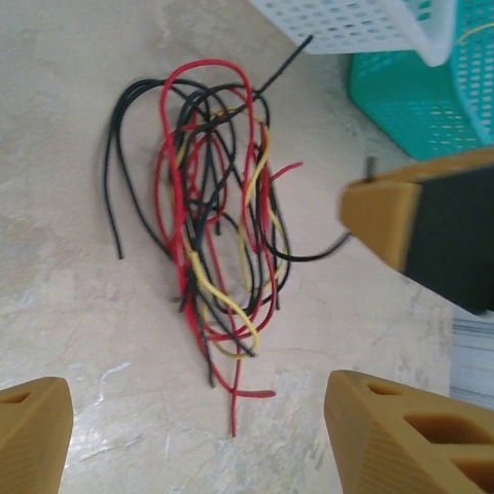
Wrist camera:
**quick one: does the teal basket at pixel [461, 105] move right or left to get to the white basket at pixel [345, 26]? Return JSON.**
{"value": "left"}

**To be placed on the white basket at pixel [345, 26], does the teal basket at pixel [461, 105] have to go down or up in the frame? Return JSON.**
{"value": "up"}

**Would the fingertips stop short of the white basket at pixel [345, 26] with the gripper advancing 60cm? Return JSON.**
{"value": false}

